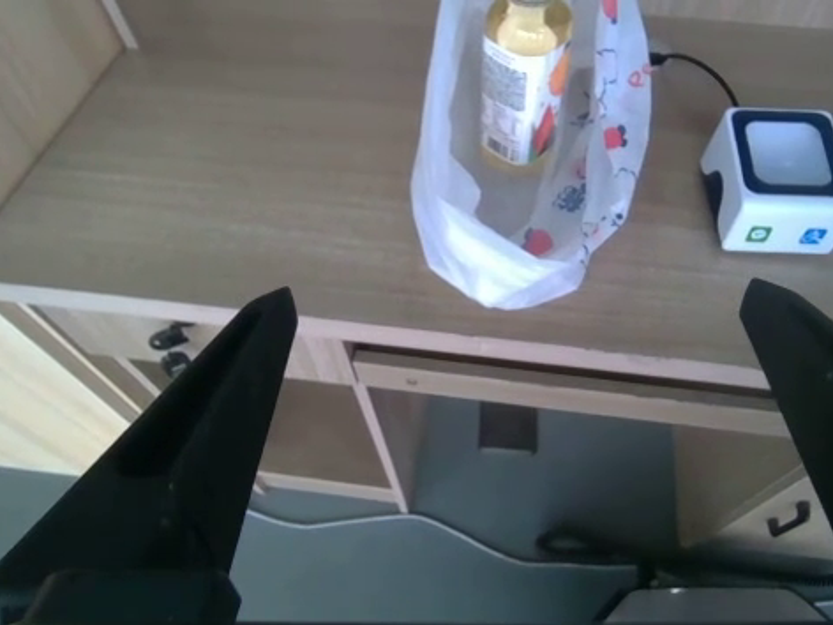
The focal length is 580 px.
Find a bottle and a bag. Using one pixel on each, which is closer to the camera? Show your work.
Bottle: at (526, 50), depth ≈ 44.6 cm
Bag: at (503, 246), depth ≈ 38.9 cm
Comparison: 38.9 < 44.6
Closer: bag
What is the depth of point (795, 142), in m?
0.49
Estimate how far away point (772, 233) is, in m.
0.48
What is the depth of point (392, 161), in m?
0.56
